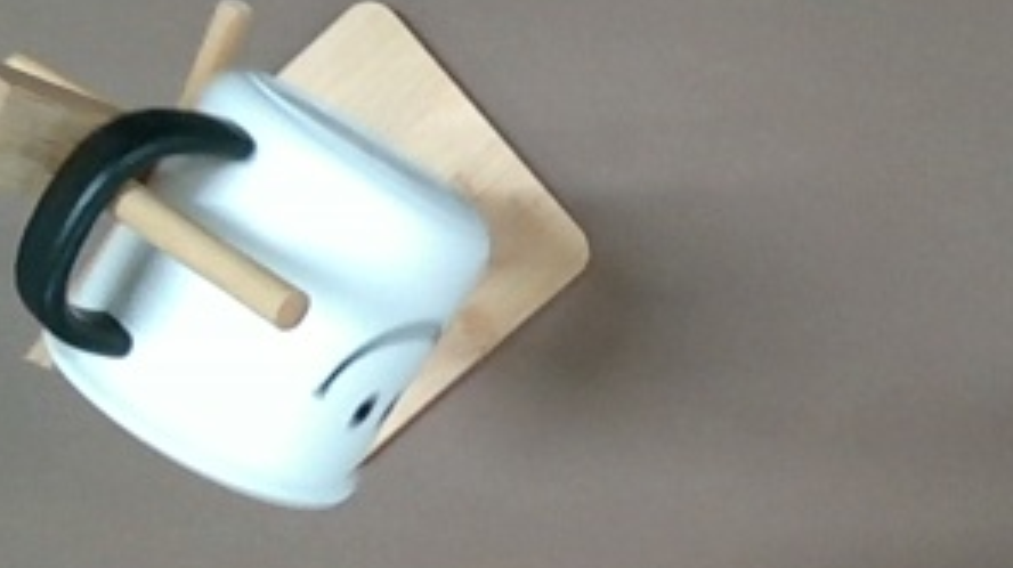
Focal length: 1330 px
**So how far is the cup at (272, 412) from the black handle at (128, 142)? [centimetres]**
7.5

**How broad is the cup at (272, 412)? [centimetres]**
10.5

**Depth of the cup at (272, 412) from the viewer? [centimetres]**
33.5

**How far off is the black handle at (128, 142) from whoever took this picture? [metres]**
0.305

